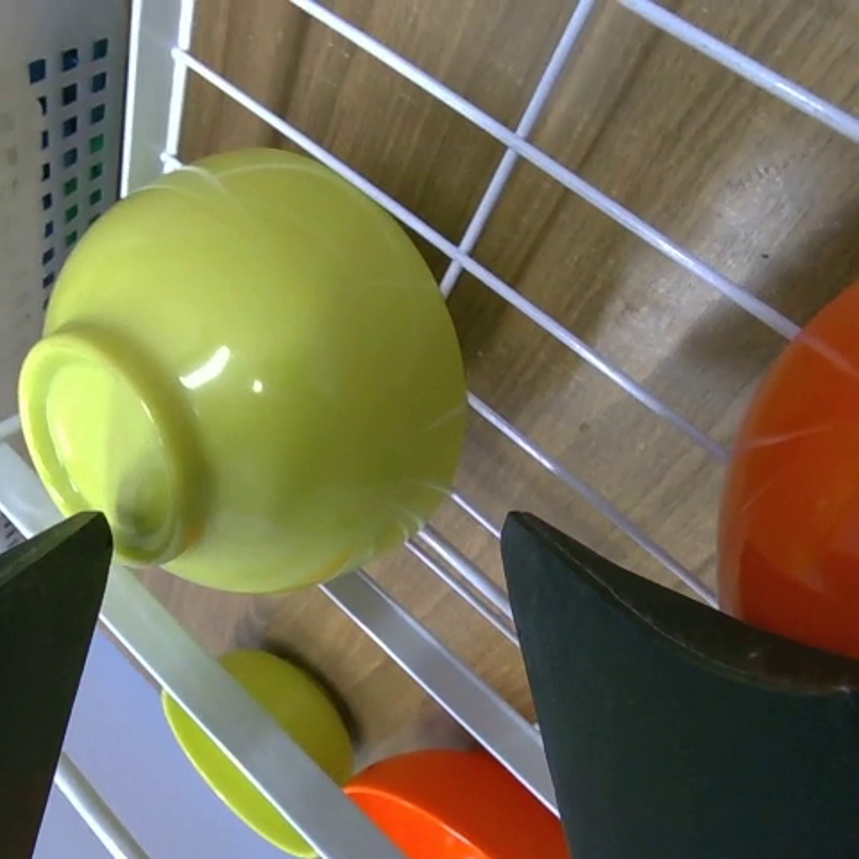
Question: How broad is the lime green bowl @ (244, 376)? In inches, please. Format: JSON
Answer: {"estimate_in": 3.9}

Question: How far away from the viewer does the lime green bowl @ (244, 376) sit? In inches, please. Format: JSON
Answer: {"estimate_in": 5.1}

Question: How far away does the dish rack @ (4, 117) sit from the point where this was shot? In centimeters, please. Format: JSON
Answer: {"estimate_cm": 19.2}

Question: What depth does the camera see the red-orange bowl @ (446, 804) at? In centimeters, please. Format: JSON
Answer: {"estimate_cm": 24.1}

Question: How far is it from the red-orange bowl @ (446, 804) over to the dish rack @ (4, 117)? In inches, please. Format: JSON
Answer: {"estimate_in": 10.1}

